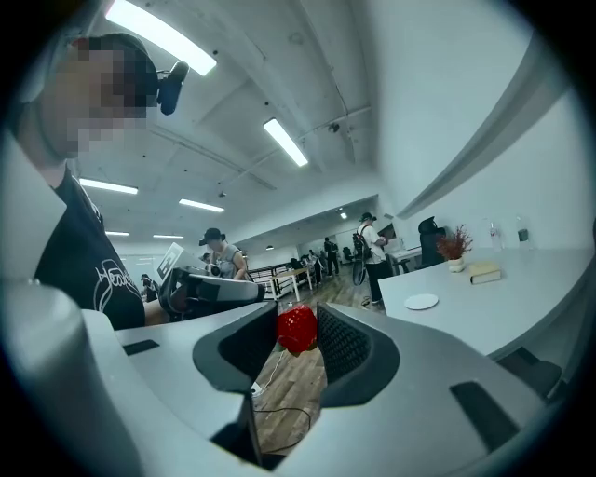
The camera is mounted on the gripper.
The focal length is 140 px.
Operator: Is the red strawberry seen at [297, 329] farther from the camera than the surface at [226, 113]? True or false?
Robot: False
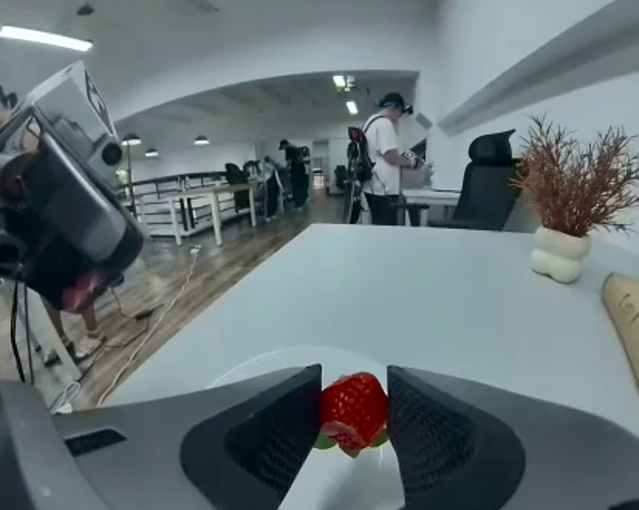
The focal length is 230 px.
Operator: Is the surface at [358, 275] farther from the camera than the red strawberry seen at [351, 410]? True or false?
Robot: True
